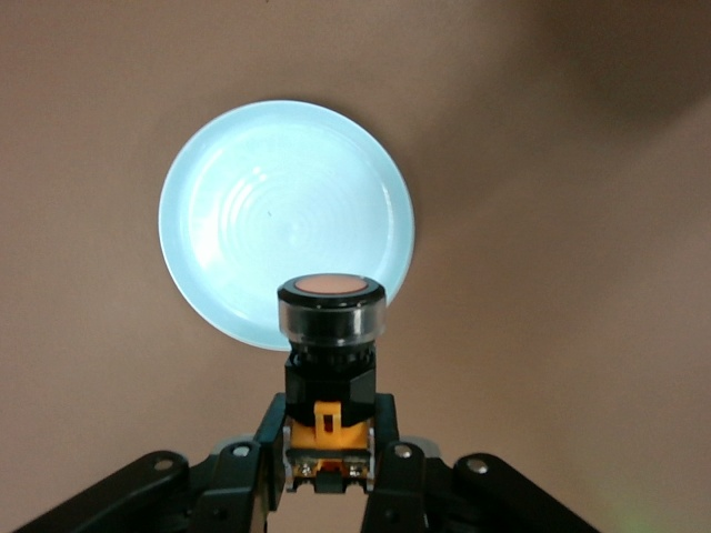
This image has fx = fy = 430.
> quick q: the blue plate at <257, 200> under 20 cm from the cam? Yes or no?
No
> Depth reading at the switch at <329, 323>?
12.5 cm
> What distance separates the switch at <329, 323> from the blue plate at <257, 200>?
21.8 cm
